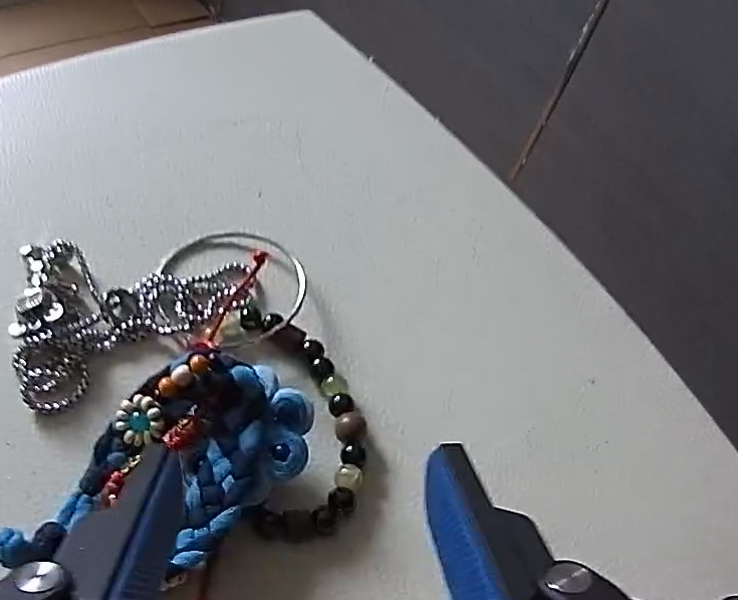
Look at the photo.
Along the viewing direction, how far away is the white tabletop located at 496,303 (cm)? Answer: The white tabletop located at 496,303 sits about 22.9 cm away.
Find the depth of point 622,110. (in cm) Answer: About 55.7 cm from the camera.
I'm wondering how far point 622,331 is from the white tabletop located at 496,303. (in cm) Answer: I get 5.6 cm.
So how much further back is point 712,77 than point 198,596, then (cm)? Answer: Looks like 32.6 cm.
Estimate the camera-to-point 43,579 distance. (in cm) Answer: 6.8 cm or so.
